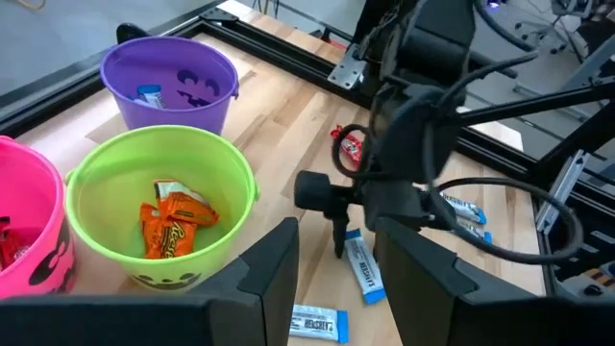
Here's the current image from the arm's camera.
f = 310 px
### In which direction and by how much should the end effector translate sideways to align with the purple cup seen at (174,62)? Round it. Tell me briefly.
Roughly 0.20 m left for the purple cup seen at (174,62).

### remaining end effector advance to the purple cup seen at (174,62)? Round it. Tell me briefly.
Close to 0.35 m.

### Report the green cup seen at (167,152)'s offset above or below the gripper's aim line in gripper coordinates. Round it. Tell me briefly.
It's 0.03 m down in the gripper's frame.

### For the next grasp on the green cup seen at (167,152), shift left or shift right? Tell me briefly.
I'm going with left.

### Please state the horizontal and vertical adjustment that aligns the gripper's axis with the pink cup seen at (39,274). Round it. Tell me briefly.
It's 0.21 m left and 0.09 m down.

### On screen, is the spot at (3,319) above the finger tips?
No.

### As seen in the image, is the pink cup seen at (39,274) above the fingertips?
No.

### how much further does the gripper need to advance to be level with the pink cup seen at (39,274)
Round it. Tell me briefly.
Looks like 0.10 m.

